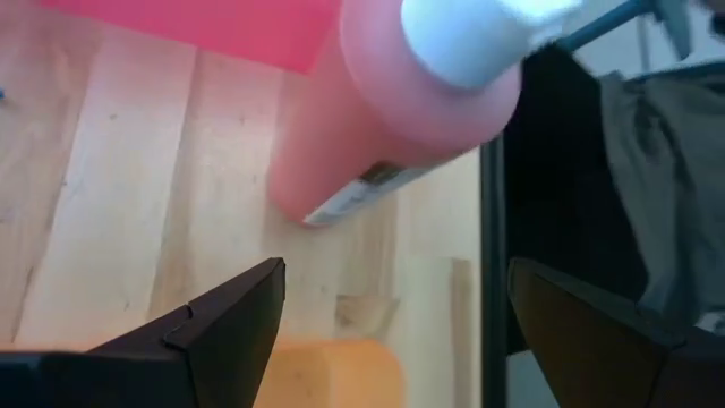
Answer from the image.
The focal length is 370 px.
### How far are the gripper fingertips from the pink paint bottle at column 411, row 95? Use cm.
Roughly 5 cm.

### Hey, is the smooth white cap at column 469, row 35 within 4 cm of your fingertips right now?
No.

